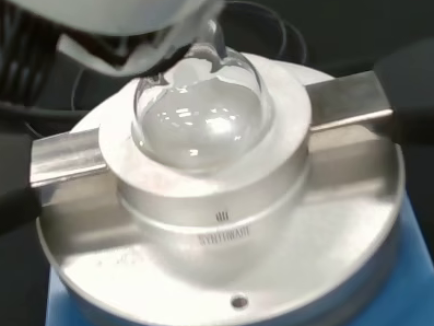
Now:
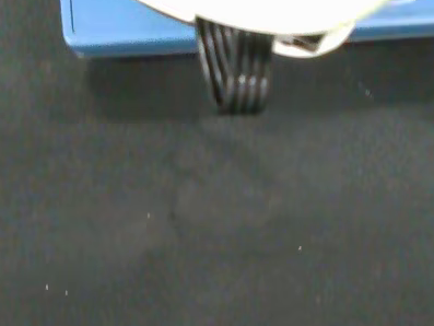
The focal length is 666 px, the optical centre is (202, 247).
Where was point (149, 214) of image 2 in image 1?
out of view
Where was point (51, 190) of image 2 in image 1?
out of view
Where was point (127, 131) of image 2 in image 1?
out of view
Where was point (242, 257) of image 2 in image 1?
out of view
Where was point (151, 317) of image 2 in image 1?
out of view
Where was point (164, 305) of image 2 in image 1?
out of view
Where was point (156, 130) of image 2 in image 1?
out of view
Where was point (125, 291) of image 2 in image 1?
out of view
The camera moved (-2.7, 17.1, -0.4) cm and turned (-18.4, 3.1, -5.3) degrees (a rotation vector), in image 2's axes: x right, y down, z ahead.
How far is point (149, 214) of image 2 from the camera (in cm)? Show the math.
Match in image 1: out of view, so can't triangulate
Estimated depth ≈ 24.3 cm
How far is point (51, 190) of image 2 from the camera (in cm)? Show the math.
Match in image 1: out of view, so can't triangulate
Estimated depth ≈ 24.8 cm
